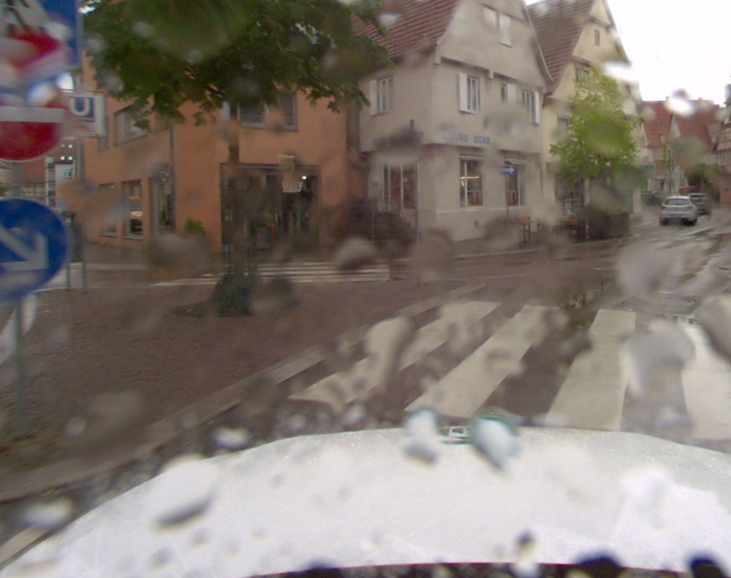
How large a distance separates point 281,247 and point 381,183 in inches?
181

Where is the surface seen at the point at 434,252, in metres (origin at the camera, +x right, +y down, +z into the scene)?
(2.52, -1.25, 20.68)

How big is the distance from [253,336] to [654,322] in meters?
4.89

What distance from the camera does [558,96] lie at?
25.8 m

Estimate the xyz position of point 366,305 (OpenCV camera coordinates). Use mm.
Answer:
(81, 218, 8851)

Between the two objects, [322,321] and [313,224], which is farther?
[313,224]

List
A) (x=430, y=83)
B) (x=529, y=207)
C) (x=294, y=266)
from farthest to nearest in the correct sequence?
(x=529, y=207) → (x=430, y=83) → (x=294, y=266)

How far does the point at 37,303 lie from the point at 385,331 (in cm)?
623

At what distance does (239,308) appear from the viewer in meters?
8.95

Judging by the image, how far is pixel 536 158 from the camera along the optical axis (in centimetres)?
2468

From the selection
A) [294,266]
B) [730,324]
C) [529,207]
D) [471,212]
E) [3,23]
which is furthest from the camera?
[529,207]

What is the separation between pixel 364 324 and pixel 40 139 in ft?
13.9

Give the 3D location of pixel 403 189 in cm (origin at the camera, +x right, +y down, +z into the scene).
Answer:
(150, -366, 2189)

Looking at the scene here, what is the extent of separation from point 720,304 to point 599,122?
1391 cm

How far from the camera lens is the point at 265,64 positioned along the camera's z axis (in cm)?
734

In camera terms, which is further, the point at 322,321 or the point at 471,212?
the point at 471,212

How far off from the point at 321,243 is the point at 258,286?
13.5m

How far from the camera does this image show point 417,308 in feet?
27.9

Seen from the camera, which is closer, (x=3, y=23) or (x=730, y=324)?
(x=3, y=23)

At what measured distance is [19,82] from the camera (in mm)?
3983

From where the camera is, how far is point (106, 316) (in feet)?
13.9

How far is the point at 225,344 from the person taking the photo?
6.68 meters

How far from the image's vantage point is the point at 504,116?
2260 centimetres
